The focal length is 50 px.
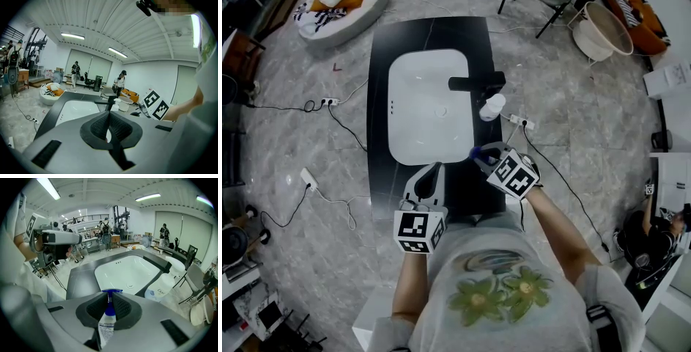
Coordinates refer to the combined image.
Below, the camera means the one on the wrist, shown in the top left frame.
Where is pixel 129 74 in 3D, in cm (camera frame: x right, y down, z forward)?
(160.5, -94.9, 395.7)

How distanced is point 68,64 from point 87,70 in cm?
164.6

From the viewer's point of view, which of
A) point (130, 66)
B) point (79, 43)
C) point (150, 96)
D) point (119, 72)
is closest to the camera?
point (150, 96)

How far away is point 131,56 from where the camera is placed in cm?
321.4

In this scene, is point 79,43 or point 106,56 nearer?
point 79,43

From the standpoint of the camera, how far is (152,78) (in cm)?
234.8

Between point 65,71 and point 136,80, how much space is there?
5.296m

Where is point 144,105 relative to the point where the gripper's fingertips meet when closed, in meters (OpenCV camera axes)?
(0.117, 0.012, 0.042)

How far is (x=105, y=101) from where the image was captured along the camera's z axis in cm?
37.3

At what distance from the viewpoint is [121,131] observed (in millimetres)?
63

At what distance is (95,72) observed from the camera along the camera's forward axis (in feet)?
13.500

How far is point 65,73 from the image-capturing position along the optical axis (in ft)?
10.617

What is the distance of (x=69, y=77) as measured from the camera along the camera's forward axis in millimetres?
3259

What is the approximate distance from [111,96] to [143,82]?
10.604 ft

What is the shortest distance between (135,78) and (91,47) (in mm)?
3883

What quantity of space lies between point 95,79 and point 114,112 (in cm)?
353.7

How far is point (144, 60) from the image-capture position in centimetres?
268.9

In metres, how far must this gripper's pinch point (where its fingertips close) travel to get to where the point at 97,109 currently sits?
0.417

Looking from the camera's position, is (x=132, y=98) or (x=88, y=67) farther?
(x=88, y=67)

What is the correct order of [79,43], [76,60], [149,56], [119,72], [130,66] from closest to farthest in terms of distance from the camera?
[149,56], [79,43], [76,60], [130,66], [119,72]

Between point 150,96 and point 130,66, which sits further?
point 130,66

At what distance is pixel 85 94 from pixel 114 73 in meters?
4.205

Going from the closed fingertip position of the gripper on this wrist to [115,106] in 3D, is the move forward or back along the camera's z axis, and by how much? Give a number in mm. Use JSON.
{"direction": "forward", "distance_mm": 226}

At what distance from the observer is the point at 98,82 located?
3.446 m

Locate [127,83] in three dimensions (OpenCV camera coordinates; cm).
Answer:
(147.5, -25.7, 396.6)

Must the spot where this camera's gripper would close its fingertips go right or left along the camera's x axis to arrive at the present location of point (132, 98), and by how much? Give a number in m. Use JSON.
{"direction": "right", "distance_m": 1.316}

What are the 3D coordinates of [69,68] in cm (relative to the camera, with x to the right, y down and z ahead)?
(-305.0, -140.3, 327.9)
